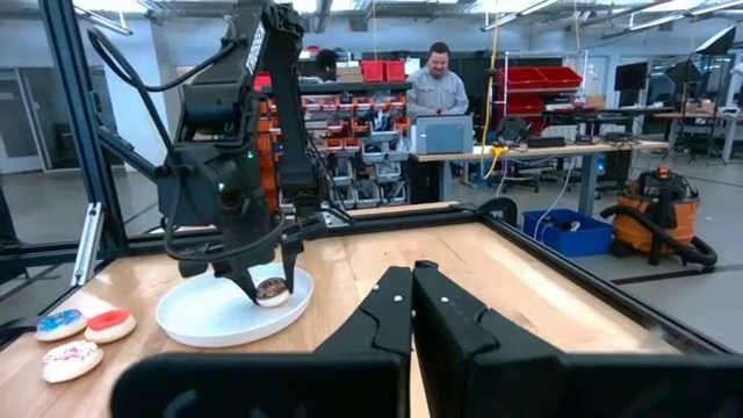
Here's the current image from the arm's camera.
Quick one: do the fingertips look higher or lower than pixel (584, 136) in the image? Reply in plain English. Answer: The fingertips are lower in the image.
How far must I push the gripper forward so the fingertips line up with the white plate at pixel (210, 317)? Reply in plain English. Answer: Around 11.5 in to go.
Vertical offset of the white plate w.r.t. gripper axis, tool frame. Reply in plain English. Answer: Nudge it 9.2 in down.
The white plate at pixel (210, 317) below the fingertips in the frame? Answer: Yes.
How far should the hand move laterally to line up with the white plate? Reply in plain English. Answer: My estimate is 8.5 in left.
